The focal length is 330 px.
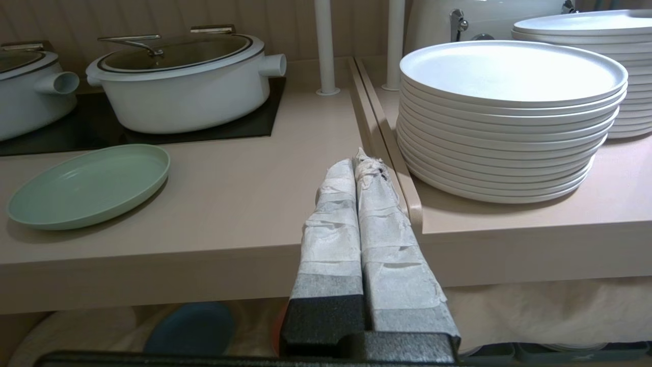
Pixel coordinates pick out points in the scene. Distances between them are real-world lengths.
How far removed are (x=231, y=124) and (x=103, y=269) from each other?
332 mm

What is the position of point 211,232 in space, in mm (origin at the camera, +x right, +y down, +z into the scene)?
(-130, 52, 359)

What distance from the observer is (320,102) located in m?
0.662

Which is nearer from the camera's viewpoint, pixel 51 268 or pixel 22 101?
pixel 51 268

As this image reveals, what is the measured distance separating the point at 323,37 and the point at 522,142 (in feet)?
1.570

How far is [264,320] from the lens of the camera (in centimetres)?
73.7

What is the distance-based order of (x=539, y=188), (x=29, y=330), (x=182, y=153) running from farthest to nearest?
1. (x=29, y=330)
2. (x=182, y=153)
3. (x=539, y=188)

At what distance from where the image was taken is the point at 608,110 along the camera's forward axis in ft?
0.979

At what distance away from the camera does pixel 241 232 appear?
0.355 metres

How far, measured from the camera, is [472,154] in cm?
32.6

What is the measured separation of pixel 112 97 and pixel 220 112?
189 millimetres

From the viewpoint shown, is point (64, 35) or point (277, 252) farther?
point (64, 35)

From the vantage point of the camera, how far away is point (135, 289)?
36.5 cm

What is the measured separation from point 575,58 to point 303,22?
63.7 cm

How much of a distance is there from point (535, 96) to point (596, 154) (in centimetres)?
20.5

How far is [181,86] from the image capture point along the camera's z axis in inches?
21.15

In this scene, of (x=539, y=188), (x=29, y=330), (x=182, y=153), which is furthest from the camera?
(x=29, y=330)

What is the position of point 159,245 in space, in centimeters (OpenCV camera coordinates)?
(-18.1, 6.4, 34.7)

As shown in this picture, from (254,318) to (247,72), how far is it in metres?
0.528

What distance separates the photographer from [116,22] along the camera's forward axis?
82.1 cm

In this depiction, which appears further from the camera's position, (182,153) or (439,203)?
(182,153)

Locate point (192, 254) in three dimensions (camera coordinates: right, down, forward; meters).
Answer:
(-0.142, 0.072, 0.338)

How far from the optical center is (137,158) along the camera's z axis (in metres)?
0.518
